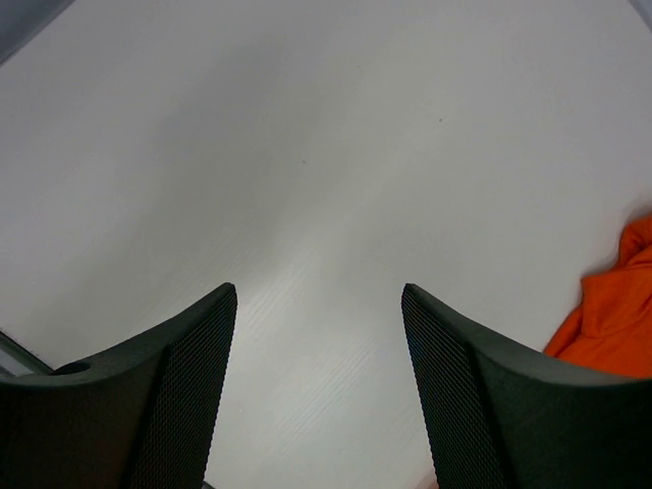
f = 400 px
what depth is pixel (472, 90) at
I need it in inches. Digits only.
16.7
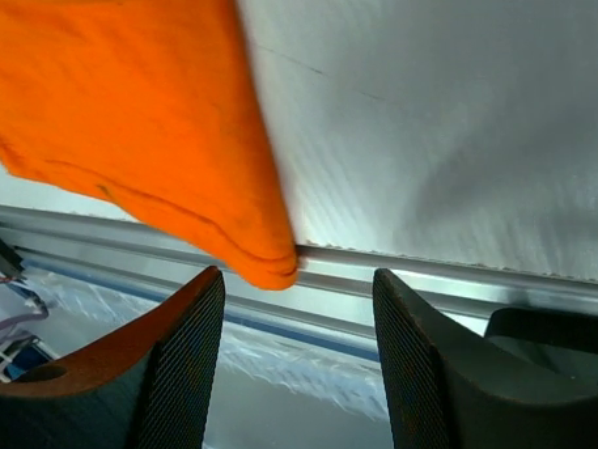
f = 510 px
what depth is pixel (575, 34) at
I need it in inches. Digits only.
3.3
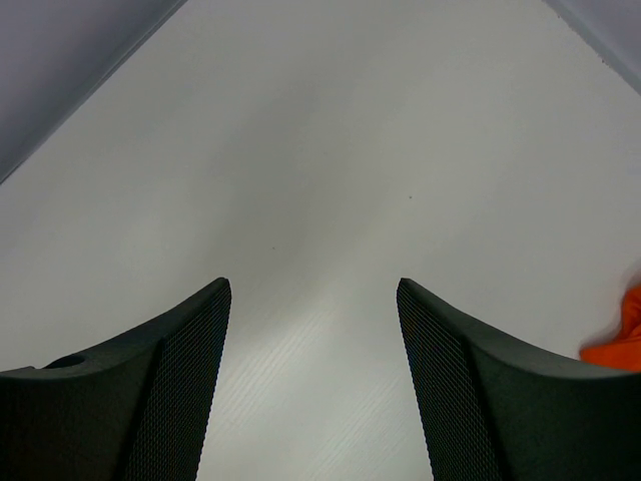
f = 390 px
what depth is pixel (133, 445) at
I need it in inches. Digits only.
2.9
